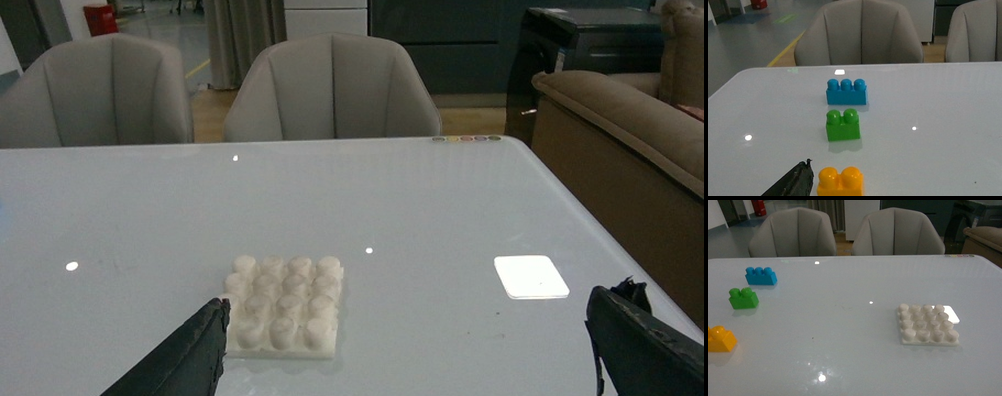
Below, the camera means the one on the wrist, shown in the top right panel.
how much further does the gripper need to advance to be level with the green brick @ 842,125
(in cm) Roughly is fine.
Approximately 33 cm
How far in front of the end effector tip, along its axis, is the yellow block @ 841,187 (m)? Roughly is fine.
Approximately 0.18 m
